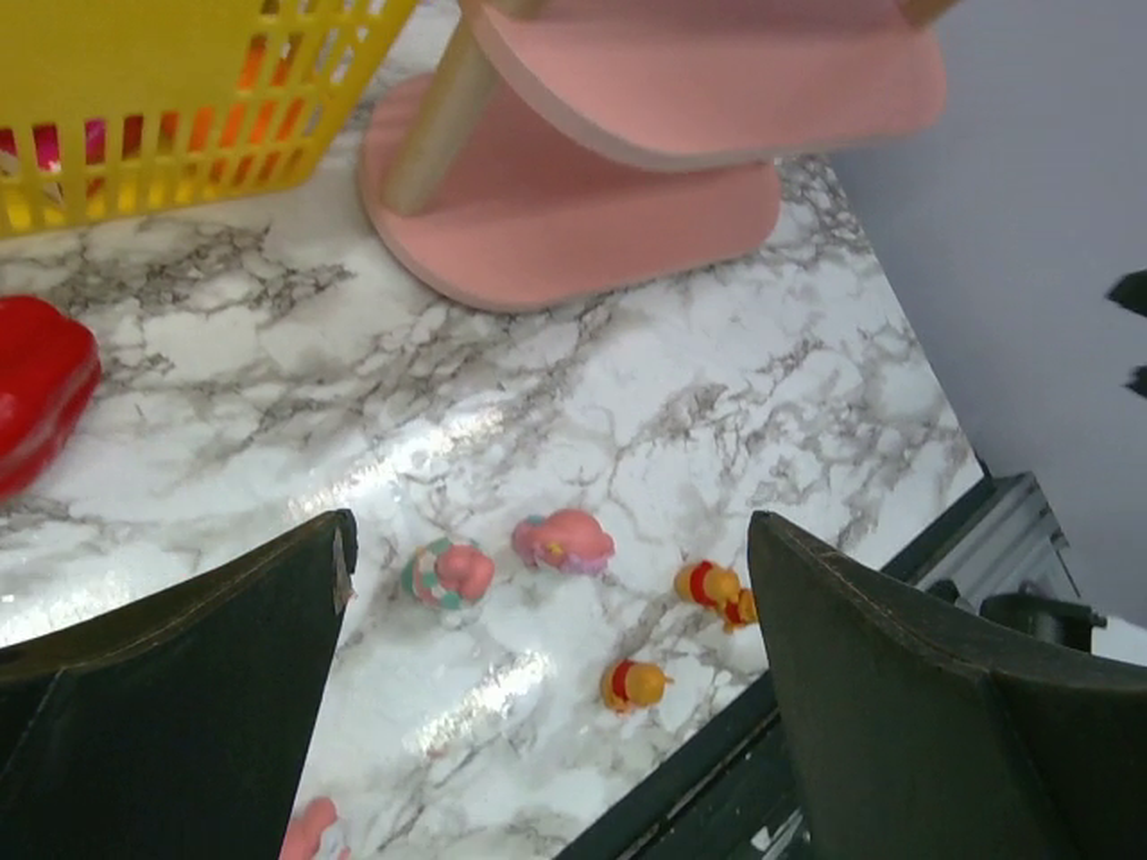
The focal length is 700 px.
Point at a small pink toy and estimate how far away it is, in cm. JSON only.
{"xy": [567, 541], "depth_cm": 41.3}
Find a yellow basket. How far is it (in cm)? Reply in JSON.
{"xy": [146, 106], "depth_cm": 29.3}
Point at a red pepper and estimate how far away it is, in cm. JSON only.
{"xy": [49, 357], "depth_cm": 30.6}
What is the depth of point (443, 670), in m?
0.412
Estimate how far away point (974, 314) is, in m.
0.751
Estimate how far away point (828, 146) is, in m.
0.423
